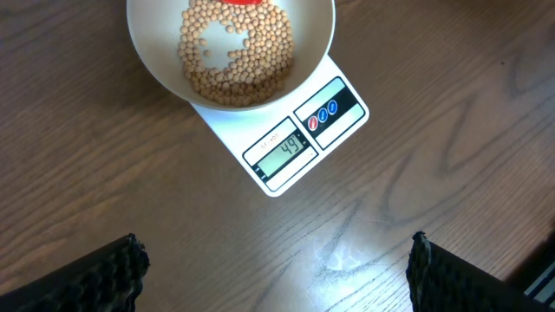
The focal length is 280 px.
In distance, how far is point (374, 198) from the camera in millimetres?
332

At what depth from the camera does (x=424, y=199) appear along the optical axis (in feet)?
1.106

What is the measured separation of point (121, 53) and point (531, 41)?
0.508 meters

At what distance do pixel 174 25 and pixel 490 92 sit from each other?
38.1 cm

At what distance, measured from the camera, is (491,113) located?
351mm

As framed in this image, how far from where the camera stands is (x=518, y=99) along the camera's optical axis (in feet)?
1.167

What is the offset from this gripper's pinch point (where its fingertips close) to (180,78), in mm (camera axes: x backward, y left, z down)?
(-169, 92, -107)

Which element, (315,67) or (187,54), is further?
(187,54)

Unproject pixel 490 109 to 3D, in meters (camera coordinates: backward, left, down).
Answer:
(-0.352, -0.265, -0.059)

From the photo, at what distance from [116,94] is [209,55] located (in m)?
0.120

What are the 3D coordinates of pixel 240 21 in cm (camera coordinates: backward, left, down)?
(-28.6, 4.0, -13.8)

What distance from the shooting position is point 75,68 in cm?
31.1

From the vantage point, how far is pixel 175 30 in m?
0.276

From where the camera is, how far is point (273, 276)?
31.7cm

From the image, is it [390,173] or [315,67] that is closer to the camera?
[315,67]

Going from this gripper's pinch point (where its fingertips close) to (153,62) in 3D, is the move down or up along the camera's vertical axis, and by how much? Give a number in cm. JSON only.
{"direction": "up", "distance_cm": 11.1}

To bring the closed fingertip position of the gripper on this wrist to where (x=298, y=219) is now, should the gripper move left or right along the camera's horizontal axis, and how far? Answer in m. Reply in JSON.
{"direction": "right", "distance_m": 0.023}

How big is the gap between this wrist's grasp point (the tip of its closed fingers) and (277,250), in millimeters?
236

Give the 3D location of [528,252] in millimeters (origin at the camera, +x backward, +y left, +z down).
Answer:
(-345, -307, 119)

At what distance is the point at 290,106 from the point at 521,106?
11.85 inches

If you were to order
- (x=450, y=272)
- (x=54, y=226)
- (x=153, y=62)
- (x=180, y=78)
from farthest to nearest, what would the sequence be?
(x=54, y=226) → (x=180, y=78) → (x=153, y=62) → (x=450, y=272)

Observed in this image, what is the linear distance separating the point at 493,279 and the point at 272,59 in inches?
10.28

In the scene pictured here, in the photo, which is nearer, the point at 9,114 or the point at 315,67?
the point at 315,67

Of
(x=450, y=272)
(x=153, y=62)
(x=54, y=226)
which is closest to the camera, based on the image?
(x=450, y=272)

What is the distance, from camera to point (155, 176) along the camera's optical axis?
1.024 ft

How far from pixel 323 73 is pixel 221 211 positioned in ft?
0.630

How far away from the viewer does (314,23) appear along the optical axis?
0.261 metres
